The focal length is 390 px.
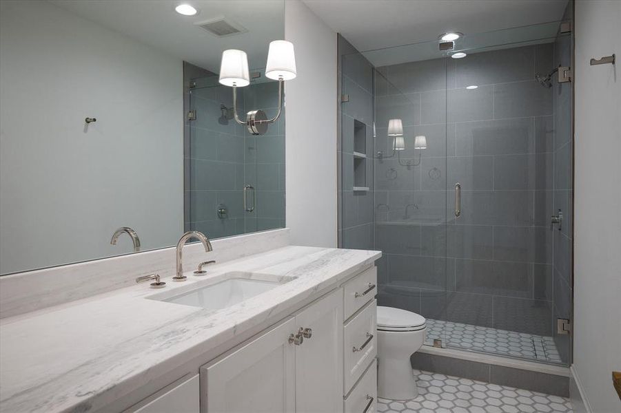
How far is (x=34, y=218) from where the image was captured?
1.01m

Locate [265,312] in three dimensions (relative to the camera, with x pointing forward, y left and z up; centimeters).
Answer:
(97, 11, -26)

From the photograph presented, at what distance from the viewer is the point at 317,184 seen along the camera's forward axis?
8.49 ft

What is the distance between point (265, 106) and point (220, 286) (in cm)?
99

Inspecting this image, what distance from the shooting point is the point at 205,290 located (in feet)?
4.42

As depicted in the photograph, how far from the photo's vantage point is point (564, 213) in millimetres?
2363

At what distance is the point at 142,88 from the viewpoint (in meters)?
1.32

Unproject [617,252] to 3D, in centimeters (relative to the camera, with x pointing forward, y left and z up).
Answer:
(135, -105, -16)

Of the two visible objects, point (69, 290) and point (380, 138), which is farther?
point (380, 138)

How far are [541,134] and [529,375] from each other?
1.53 m

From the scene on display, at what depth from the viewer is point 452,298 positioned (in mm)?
2867

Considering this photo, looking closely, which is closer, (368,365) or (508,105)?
(368,365)

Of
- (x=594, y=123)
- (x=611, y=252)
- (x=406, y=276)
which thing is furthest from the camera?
(x=406, y=276)

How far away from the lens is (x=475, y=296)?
9.36 feet

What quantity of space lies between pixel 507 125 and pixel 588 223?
1085 mm

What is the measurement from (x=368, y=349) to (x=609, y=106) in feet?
4.54

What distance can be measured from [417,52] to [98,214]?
96.1 inches

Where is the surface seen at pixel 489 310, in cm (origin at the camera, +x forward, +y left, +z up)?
(283, -128, -74)

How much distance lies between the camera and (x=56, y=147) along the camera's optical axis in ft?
3.50

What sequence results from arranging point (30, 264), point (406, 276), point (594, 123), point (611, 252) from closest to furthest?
point (30, 264), point (611, 252), point (594, 123), point (406, 276)

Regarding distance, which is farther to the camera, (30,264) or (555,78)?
(555,78)

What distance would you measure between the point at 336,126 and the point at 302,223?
0.86m

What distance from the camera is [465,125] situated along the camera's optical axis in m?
2.81
